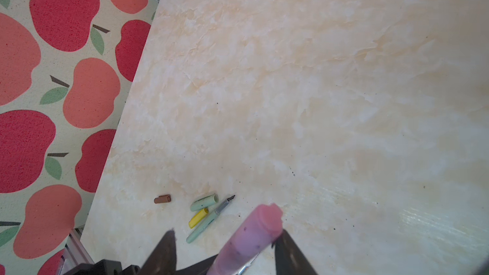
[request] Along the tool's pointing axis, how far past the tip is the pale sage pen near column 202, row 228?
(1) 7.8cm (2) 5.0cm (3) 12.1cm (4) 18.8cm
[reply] (4) 18.8cm
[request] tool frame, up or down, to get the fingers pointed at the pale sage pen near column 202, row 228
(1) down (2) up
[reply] (1) down
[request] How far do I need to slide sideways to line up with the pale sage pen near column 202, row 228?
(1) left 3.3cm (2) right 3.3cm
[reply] (1) left 3.3cm
